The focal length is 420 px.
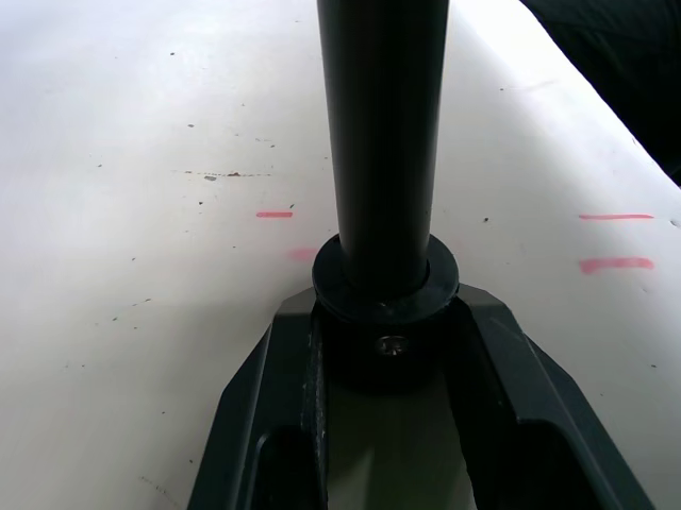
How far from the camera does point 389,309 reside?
73 millimetres

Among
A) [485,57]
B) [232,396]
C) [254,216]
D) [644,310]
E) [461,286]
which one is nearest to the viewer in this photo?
[232,396]

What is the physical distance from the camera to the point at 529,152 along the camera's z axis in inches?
6.20

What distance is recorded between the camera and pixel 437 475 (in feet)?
0.265

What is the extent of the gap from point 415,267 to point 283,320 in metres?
0.025

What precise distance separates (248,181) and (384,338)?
0.089m

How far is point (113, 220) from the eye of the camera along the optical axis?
0.426ft

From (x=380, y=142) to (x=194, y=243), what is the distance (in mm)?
81

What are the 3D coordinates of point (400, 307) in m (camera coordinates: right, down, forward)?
(0.010, 0.010, 0.073)

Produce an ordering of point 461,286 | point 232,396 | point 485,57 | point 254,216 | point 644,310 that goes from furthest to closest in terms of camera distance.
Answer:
point 485,57
point 254,216
point 644,310
point 461,286
point 232,396

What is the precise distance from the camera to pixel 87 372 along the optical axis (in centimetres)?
9.5

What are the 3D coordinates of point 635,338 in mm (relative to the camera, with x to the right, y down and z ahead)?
(72, 22, 101)

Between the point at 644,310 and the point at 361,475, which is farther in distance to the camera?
the point at 644,310

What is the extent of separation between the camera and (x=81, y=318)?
0.105 metres

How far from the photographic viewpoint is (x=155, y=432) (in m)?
0.086

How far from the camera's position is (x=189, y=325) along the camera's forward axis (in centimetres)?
10.4

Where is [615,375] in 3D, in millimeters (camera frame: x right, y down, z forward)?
(62, 29, 94)

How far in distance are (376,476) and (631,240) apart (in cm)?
10.2

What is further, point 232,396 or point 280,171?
point 280,171

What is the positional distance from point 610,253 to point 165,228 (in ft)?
0.432

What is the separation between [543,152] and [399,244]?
11.7 cm

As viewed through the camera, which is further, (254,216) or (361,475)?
(254,216)

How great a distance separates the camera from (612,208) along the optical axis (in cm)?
13.4
